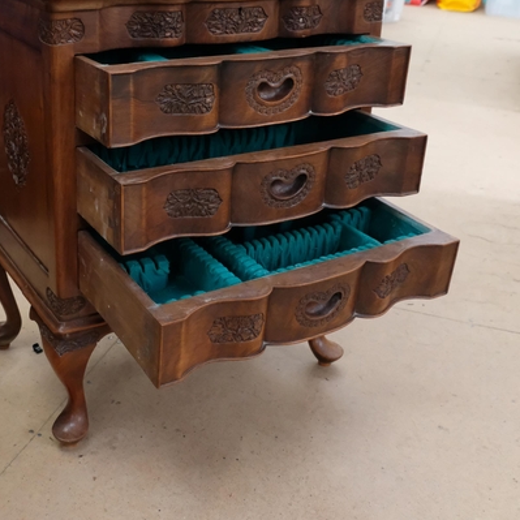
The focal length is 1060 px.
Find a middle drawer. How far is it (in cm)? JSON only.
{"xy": [241, 177], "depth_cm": 135.7}
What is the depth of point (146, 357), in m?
1.272
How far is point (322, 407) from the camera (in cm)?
166.4
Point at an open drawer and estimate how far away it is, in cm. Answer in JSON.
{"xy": [262, 286], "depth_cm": 132.8}
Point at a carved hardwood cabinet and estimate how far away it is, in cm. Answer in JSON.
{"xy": [193, 154], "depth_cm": 150.0}
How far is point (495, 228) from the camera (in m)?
2.345
